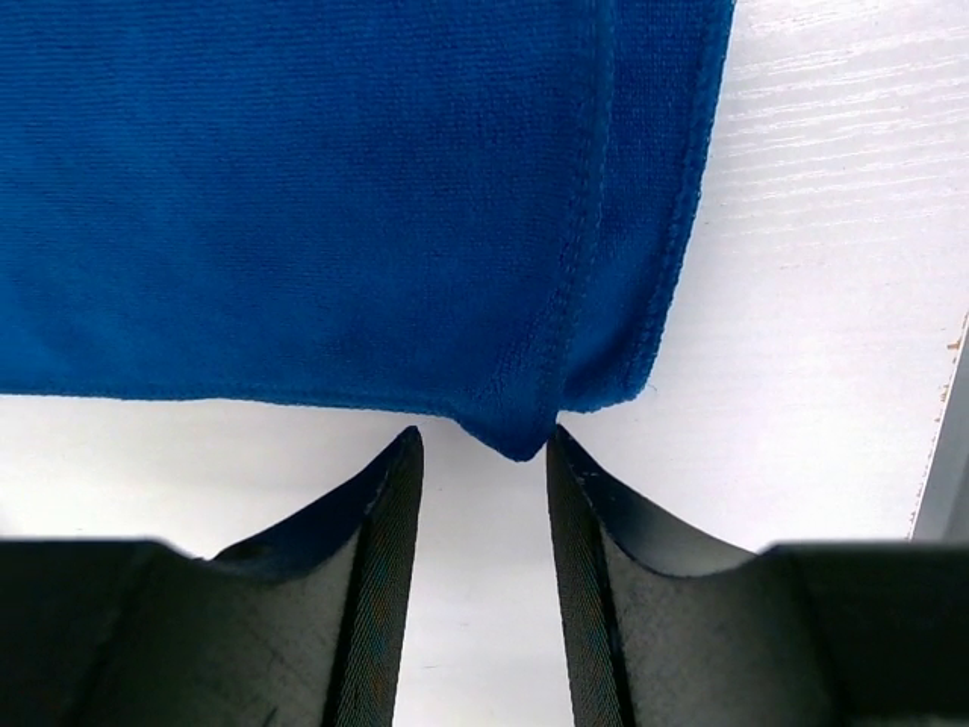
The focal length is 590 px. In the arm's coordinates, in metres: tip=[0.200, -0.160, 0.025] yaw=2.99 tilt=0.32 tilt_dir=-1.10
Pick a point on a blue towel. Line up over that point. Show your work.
Blue towel: pixel (515, 432)
Where the gripper would land: (480, 434)
Gap right in the image ≈ 0.009 m
Gap up in the image ≈ 0.003 m
Image right, in the arm's axes = (cos(yaw), sin(yaw)) = (cos(2.99), sin(2.99)) = (-0.989, 0.151)
Image up, in the arm's axes = (-sin(yaw), cos(yaw)) = (-0.151, -0.989)
Move = gap right · image right + gap up · image up = 0.009 · (-0.989, 0.151) + 0.003 · (-0.151, -0.989) = (-0.009, -0.002) m
New position = tip + move = (0.200, -0.160) + (-0.009, -0.002) = (0.191, -0.162) m
Distance to move = √((-0.009)² + (-0.002)²) = 0.009 m
Lined up before moving (within 0.02 m)? 0.009 < 0.02, so yes
